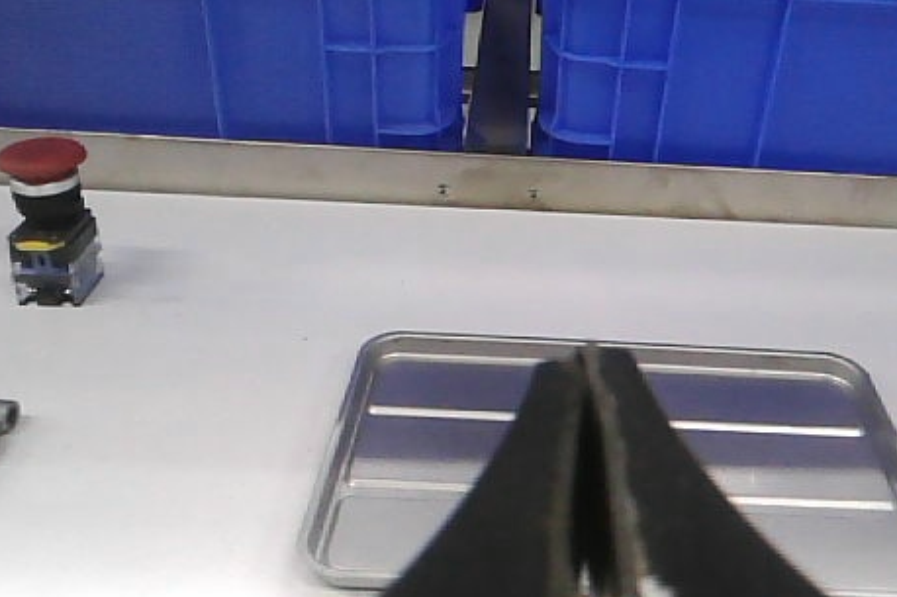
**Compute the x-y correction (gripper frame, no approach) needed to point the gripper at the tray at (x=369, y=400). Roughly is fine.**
Move the gripper 9 centimetres left and 17 centimetres down.

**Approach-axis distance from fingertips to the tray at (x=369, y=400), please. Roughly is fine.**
26 centimetres more.

